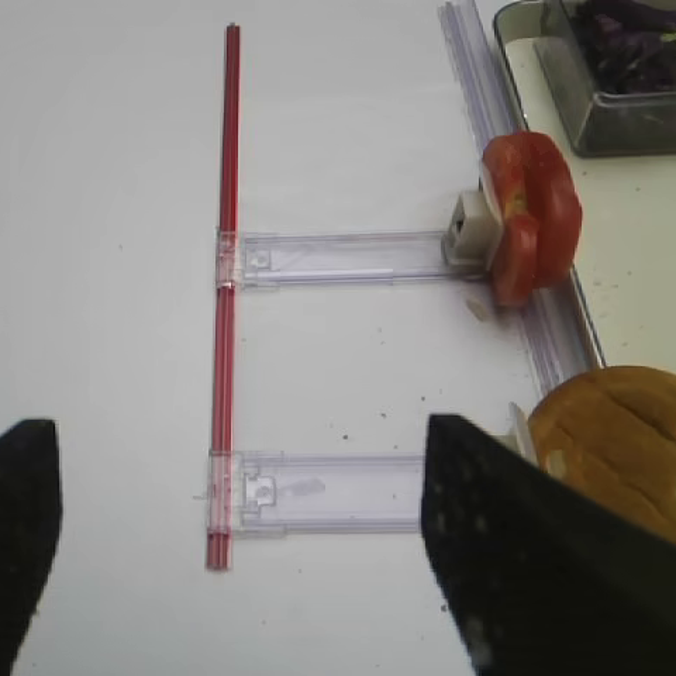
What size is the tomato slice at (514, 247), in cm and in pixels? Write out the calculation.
Actual size ≈ 4.5 cm
Edges: (513, 306), (516, 215)
Size in the image = sqrt((516 - 513)^2 + (306 - 215)^2) = 91 px
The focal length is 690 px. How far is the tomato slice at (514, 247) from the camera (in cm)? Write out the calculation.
Depth = focal length * actual size / size in the image = 690 * 4.5 / 91 = 34.1 cm
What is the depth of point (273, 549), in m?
0.32
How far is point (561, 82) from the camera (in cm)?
44.9
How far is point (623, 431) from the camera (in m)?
0.29
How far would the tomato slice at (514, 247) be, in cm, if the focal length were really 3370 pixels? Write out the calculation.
Depth = focal length * actual size / size in the image = 3370 * 4.5 / 91 = 166.6 cm
